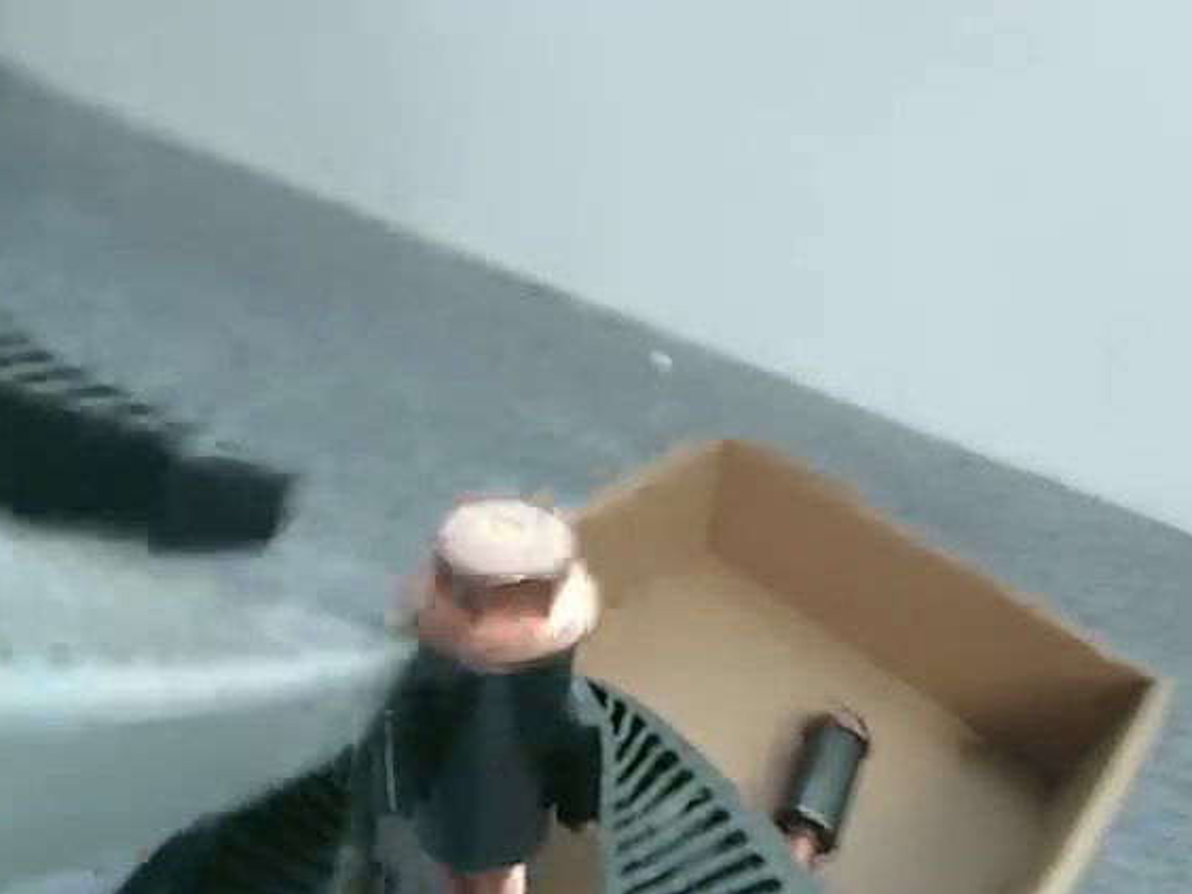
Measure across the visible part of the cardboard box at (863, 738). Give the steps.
Real span ≈ 15.5 cm
Endpoints: (598, 577), (1081, 870)
Apparent span = √((1081 − 598)² + (870 − 577)²) = 565 px
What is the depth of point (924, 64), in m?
0.384
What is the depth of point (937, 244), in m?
0.413
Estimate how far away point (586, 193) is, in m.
0.477
